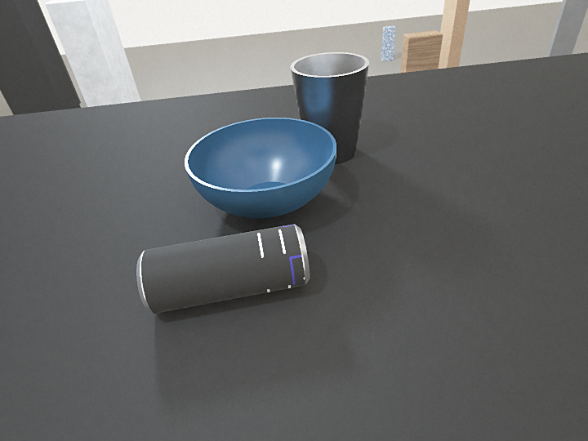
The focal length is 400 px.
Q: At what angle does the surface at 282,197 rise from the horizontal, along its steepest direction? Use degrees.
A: 81
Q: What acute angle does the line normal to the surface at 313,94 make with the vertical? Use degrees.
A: 84
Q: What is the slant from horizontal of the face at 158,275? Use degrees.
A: 40
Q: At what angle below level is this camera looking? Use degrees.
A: 38
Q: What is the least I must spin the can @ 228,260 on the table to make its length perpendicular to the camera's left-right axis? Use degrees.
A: 83
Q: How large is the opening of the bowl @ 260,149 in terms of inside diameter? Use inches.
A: 6.0
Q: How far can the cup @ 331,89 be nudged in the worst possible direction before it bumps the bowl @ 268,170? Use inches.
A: 0.4
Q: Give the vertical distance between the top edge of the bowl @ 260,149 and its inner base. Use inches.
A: 2.4
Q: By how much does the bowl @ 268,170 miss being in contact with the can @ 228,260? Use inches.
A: 1.1
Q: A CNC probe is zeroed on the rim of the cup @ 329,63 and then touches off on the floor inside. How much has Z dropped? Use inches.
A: 4.3
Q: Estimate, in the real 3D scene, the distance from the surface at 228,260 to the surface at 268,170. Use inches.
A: 7.8
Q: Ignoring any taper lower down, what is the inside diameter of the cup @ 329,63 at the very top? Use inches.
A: 3.2
